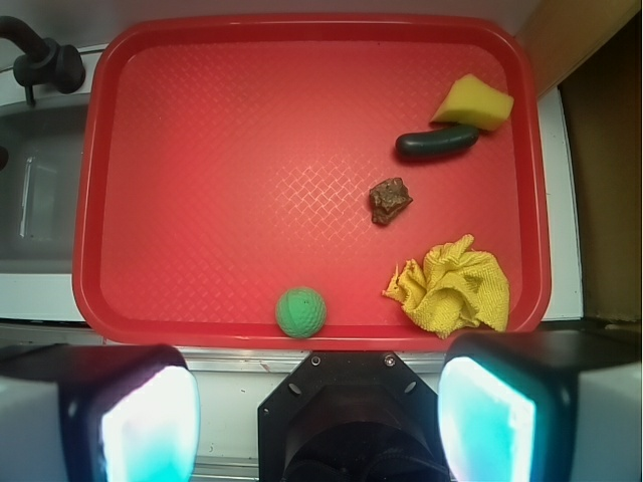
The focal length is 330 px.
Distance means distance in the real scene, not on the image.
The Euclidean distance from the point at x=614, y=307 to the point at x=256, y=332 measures 310 mm.
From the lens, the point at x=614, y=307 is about 261 mm away.
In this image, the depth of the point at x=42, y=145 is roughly 320 mm.
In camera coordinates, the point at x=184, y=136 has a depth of 313 mm.
